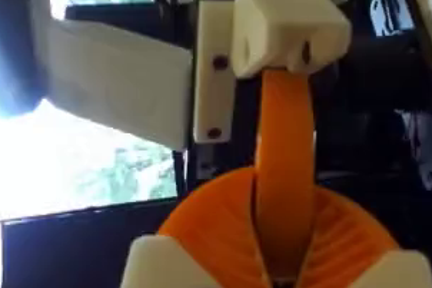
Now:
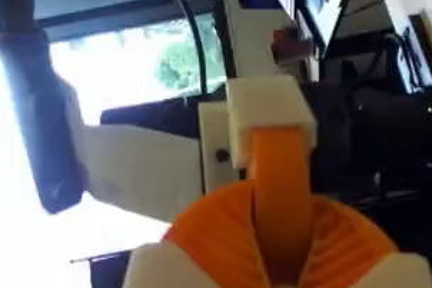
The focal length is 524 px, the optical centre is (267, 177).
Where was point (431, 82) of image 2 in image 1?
[410, 25]
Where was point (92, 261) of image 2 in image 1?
[4, 224]
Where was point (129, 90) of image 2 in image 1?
hidden
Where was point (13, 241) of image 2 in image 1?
out of view
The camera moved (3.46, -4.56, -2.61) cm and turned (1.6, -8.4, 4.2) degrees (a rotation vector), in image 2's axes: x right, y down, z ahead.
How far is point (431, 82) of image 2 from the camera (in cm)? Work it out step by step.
In image 1: (410, 25)
Lens distortion: small
With the camera's turn undone = (410, 25) rotated by (-1.6, 8.4, -4.2) degrees = (483, 20)
Disparity in y = 20 − 82 = -62 px
Pixels from centre = 20 − 177 = -157 px
Depth = (focal length × move down − pixels from centre × move ahead) ÷ disparity = (524 × (-4.56) − (-157) × (-2.61)) ÷ (-62) = (-2389.44 − 409.77) ÷ (-62) = -2799.21 ÷ (-62) = 45.1 cm
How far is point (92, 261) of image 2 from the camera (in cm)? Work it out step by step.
In image 1: (4, 224)
Lens distortion: small
With the camera's turn undone = (4, 224) rotated by (-1.6, 8.4, -4.2) degrees = (98, 251)
Disparity in y = 251 − 261 = -10 px
Pixels from centre = 251 − 177 = 74 px
Depth = (focal length × move down − pixels from centre × move ahead) ÷ disparity = (524 × (-4.56) − 74 × (-2.61)) ÷ (-10) = (-2389.44 − (-193.14)) ÷ (-10) = -2196.3 ÷ (-10) = 219.6 cm
